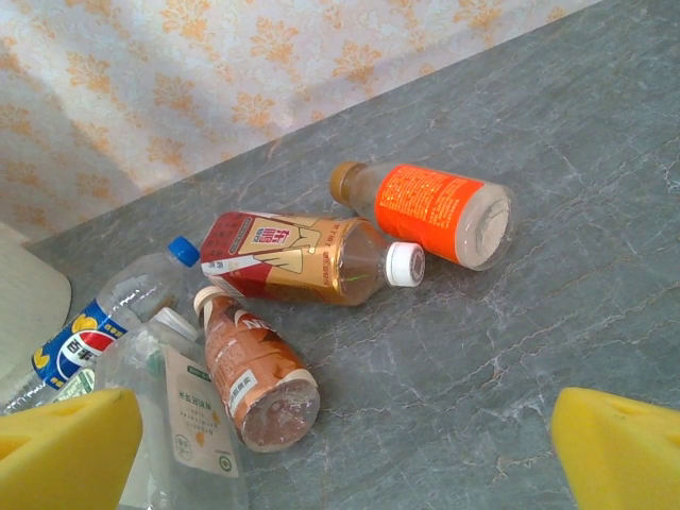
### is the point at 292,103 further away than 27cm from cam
yes

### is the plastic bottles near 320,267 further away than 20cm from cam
yes

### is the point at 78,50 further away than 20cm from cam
yes

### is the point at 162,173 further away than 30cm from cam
yes

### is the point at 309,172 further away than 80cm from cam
no

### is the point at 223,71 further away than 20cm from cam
yes

